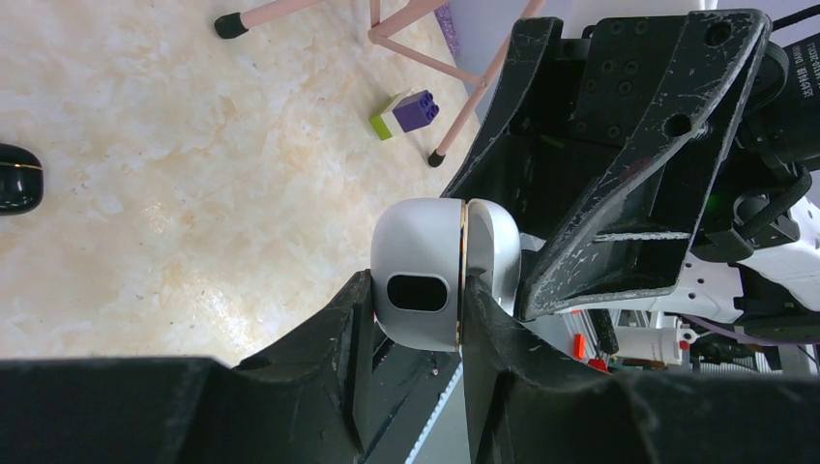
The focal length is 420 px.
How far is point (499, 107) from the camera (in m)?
0.177
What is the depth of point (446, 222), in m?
0.125
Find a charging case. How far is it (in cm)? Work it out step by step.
Pixel: (445, 239)
Edges: (445, 198), (445, 350)
Span in pixels = 350 − 198 = 152 px
Real span ≈ 4.8 cm
Distance from the camera = focal length × real span / span in pixels = 420 × 4.8 / 152 = 13.3 cm
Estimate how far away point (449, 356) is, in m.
0.580
